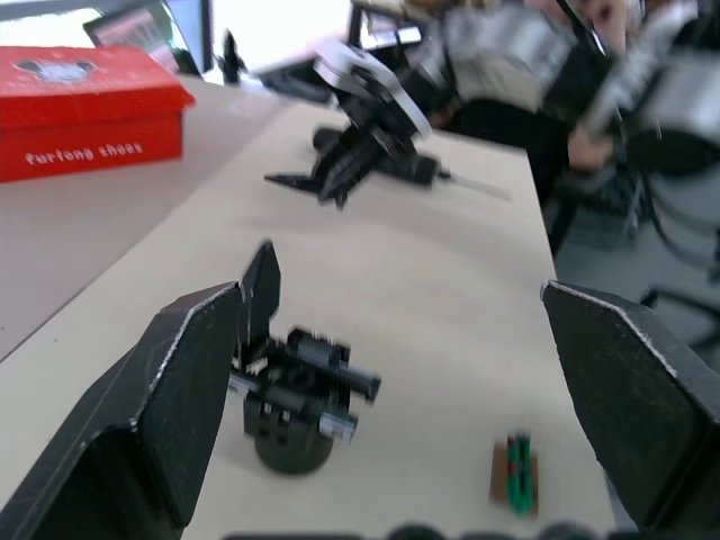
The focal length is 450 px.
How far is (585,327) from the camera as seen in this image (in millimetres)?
85

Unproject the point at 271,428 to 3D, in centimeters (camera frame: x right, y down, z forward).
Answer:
(-4.3, 8.0, 22.1)

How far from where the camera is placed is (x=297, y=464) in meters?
0.243

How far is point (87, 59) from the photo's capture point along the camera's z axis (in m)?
0.504

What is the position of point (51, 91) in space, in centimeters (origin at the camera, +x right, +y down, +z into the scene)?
(-28.7, -16.6, 41.2)

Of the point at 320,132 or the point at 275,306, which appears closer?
the point at 275,306

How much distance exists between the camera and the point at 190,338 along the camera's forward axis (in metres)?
0.072

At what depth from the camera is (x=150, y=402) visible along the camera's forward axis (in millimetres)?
60

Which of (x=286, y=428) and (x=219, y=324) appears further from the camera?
(x=286, y=428)

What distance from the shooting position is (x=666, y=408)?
63 millimetres

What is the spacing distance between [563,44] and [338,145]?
192 mm

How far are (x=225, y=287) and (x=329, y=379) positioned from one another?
15.6 centimetres

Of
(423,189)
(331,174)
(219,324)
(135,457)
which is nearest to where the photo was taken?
(135,457)

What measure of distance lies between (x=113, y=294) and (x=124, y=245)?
0.064m

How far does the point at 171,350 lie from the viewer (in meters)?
0.067

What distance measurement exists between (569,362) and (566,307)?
0.45 inches

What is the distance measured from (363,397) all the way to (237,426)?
0.298 ft

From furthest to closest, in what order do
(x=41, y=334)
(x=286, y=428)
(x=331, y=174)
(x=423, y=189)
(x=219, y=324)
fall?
(x=423, y=189), (x=331, y=174), (x=41, y=334), (x=286, y=428), (x=219, y=324)

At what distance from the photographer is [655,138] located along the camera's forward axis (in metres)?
0.296

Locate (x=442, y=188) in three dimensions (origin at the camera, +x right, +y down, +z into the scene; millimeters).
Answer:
(112, -105, 581)

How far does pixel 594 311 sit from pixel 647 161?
29.1 centimetres

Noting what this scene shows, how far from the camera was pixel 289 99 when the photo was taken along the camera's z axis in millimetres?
770

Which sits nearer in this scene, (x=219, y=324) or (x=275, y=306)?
(x=219, y=324)
